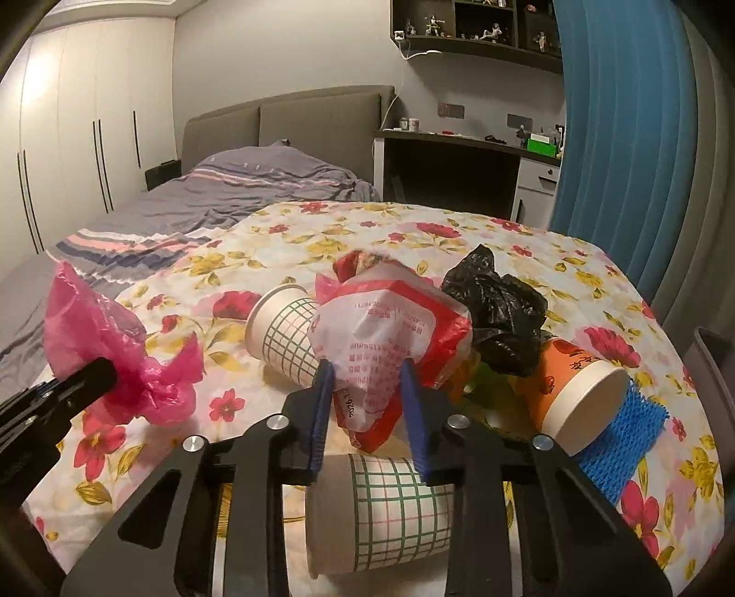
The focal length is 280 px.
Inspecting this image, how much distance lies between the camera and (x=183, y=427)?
16.7 cm

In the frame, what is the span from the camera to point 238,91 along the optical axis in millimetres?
1673

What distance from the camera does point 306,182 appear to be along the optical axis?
4.422 feet

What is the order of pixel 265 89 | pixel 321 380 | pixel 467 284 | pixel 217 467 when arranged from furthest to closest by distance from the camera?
pixel 265 89, pixel 467 284, pixel 321 380, pixel 217 467

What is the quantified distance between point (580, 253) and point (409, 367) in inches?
21.47

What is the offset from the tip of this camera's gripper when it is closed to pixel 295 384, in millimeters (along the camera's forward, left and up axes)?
(82, 56, -29)

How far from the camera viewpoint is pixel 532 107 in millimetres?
1270

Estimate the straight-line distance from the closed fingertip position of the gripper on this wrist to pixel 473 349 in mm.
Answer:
69

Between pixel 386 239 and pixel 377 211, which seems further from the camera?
pixel 377 211

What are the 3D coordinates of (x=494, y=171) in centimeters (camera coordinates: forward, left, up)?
(123.2, -65.3, 65.2)

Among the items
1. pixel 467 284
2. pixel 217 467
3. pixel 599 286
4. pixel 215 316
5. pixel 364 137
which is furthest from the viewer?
pixel 364 137

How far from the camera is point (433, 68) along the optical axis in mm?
1329

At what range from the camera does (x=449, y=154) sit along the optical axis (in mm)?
1348

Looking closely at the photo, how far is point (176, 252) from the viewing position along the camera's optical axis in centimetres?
67.2

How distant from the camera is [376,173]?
133.5 centimetres

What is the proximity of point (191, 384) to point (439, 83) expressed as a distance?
1.989 meters

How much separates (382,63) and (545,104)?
109.4cm

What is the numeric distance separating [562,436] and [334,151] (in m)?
1.740

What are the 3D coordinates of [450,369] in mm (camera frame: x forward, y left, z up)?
(130, -41, -33)

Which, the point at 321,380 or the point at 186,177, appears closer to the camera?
the point at 321,380

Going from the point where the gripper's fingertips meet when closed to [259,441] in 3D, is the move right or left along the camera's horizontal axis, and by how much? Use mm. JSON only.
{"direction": "left", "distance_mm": 30}

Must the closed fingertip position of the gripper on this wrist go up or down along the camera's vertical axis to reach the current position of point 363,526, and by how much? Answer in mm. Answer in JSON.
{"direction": "down", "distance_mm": 47}

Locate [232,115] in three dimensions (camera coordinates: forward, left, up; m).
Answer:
(1.652, 1.007, 1.403)

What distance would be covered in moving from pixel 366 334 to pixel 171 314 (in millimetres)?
278

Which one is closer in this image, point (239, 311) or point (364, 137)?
point (239, 311)

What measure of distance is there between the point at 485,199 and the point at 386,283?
1.478 m

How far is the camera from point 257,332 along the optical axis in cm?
19.1
